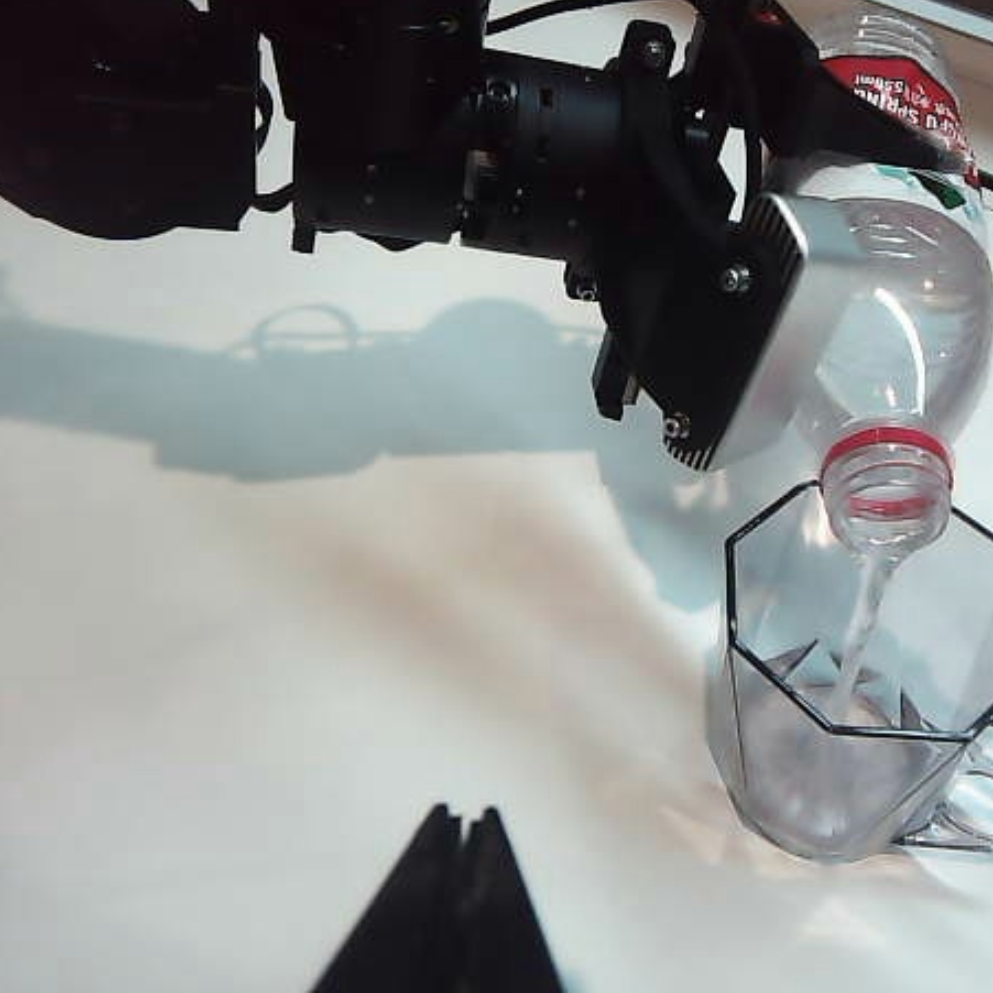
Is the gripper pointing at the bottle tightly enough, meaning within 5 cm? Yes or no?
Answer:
no
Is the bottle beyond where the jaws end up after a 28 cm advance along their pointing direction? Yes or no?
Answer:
no
